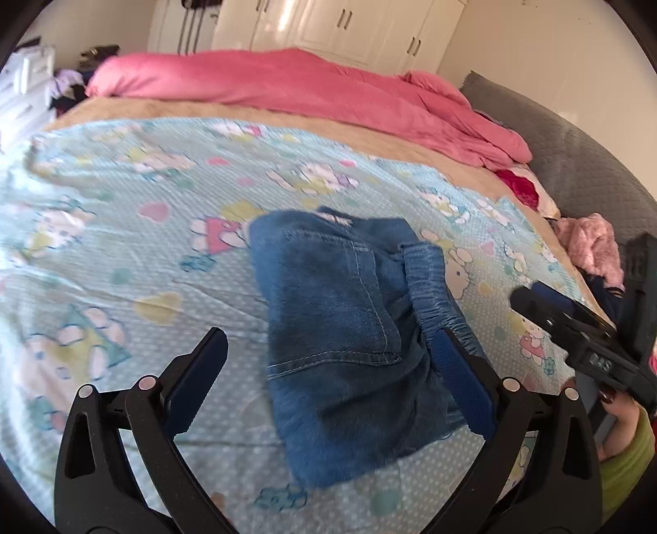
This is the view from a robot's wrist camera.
Query: how far between the pants at pixel column 345, row 329 and the spot at pixel column 396, row 199
Use m. Just the number.
Result: 0.287
Query: distance from camera to the pants at pixel column 345, row 329 in m? Just the number.
Result: 0.134
Query: Please compute the straight-line distance between the spot at pixel column 306, row 294 and the spot at pixel column 452, row 289. Use m. Just the number.
Result: 0.198
Query: What is the distance between the camera and the spot at pixel column 397, row 380 in m? Just the number.
Result: 0.119
Query: Length of the straight line joining the spot at pixel column 397, row 380 and the spot at pixel column 366, row 410 in m? Just the number.
Result: 0.028
Query: What's the distance from my viewpoint to the spot at pixel column 452, row 289 in m? Just the number.
Result: 0.264
Query: The spot at pixel column 396, row 199 or the spot at pixel column 306, row 294, which one's closer?
Result: spot at pixel column 306, row 294
Query: What's the distance to the spot at pixel column 133, row 143 from the camera position in m? Just the number.
Result: 0.275
